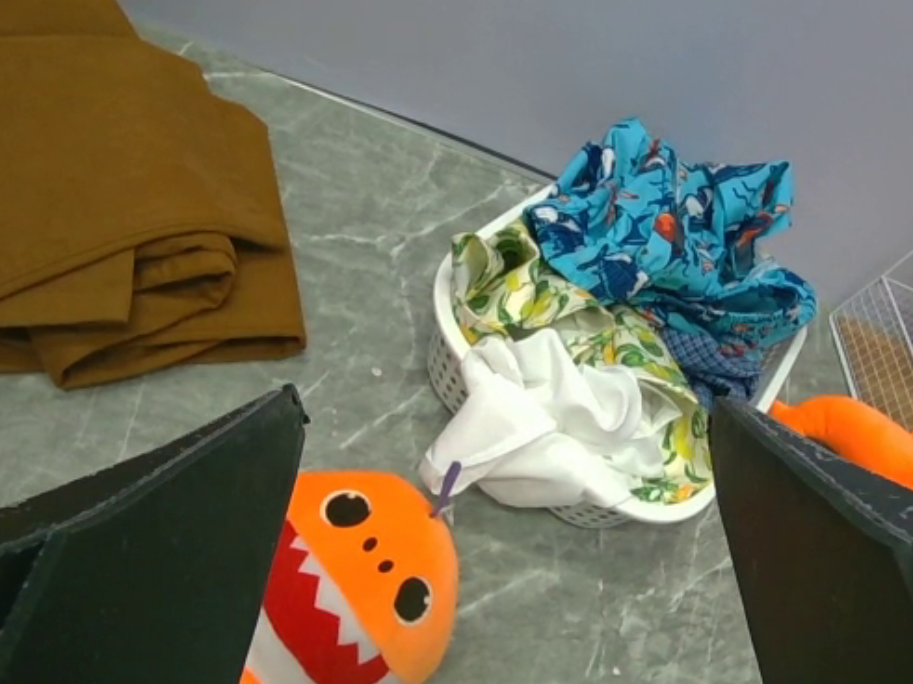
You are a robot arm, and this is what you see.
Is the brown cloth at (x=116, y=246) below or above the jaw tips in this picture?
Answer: above
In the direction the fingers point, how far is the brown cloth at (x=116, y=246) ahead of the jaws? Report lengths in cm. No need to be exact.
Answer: 20
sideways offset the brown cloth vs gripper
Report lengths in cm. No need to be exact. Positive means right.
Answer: -23
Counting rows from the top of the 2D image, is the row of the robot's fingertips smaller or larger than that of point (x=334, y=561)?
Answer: smaller
